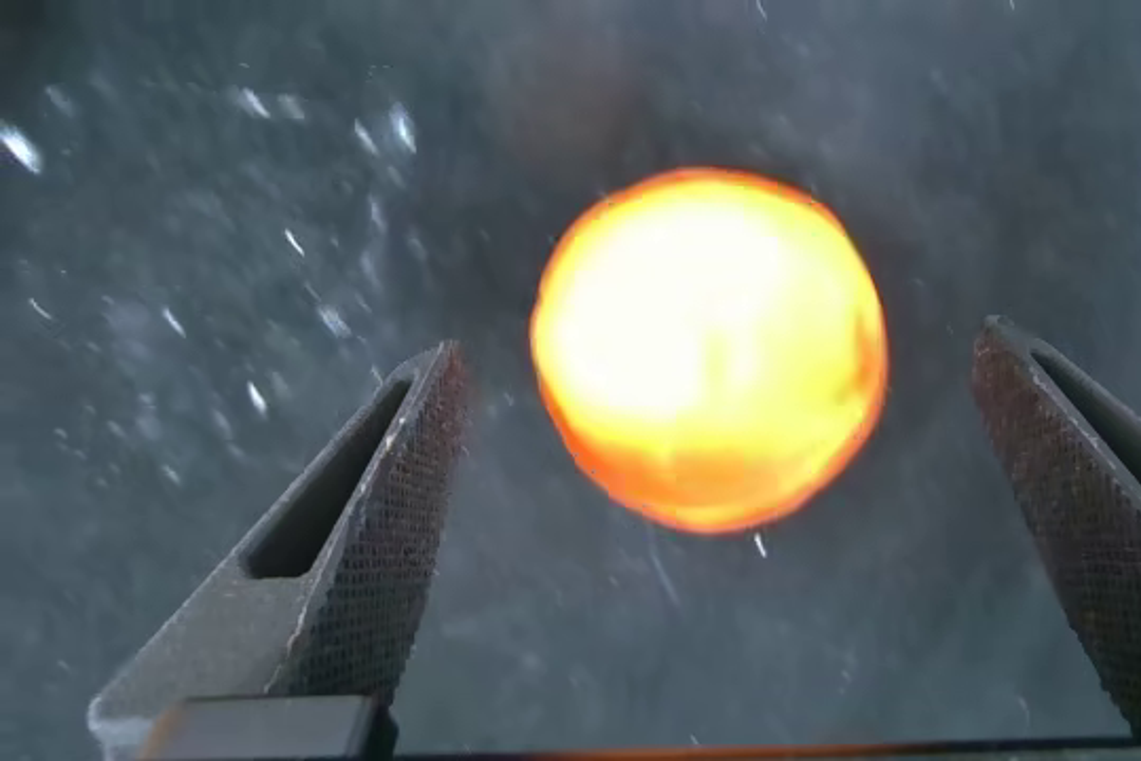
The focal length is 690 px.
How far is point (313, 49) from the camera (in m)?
0.158
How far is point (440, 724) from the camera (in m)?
0.191
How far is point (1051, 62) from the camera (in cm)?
17.1
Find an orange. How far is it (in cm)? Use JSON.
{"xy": [708, 347], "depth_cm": 11.0}
